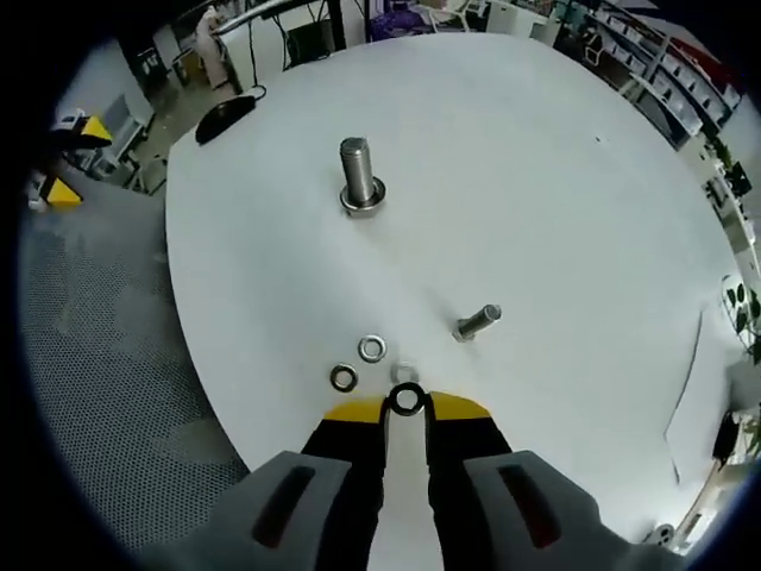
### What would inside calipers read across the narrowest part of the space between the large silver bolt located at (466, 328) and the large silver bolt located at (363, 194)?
10.0 cm

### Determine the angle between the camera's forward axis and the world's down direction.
19 degrees

